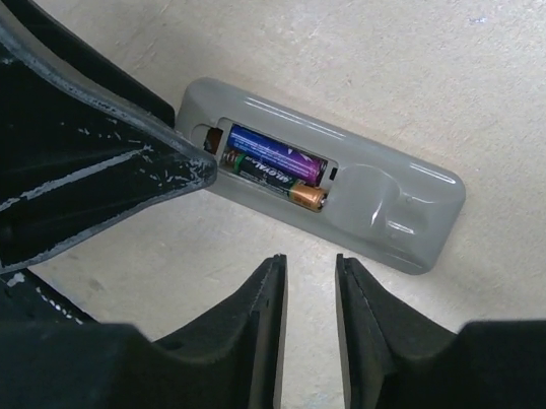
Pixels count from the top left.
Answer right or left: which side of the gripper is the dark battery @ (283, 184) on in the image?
left
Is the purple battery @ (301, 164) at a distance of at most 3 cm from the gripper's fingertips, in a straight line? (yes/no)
no
